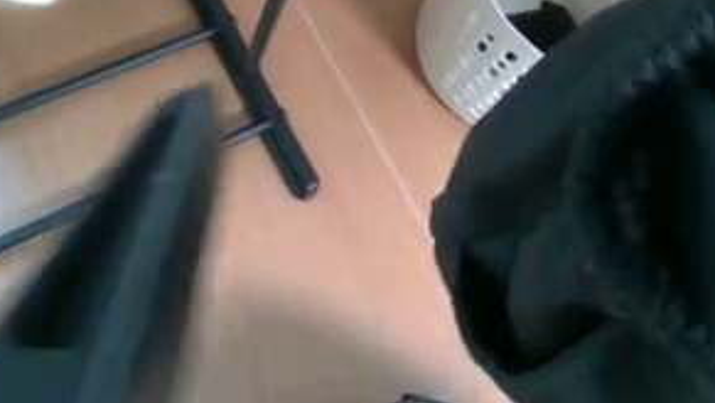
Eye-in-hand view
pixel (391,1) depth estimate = 1.32 m
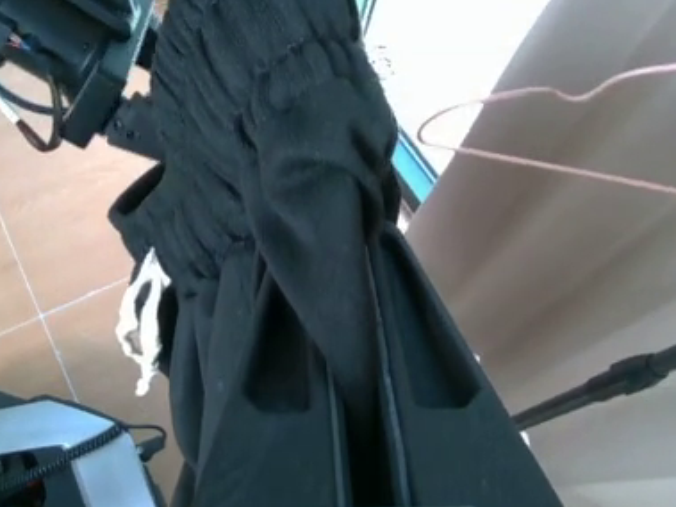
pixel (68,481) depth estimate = 0.93 m
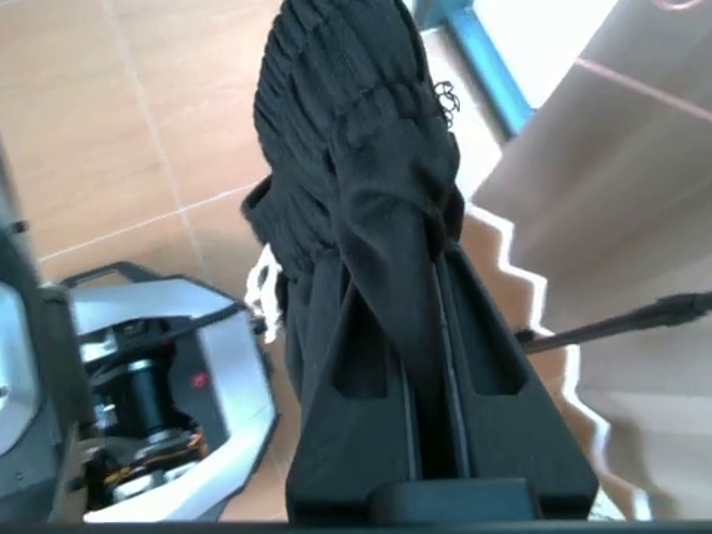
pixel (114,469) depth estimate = 0.96 m
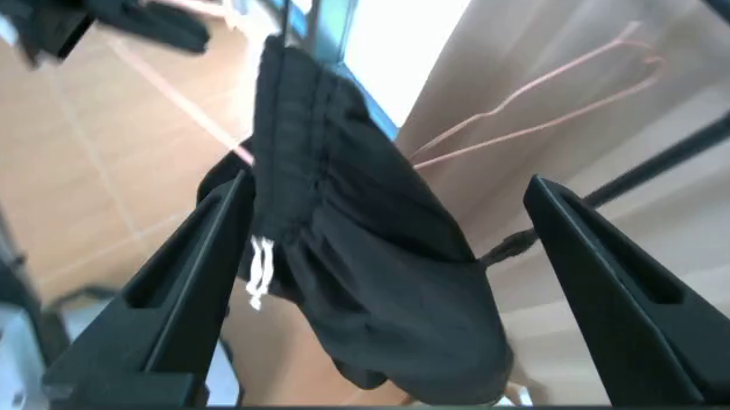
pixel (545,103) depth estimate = 0.68 m
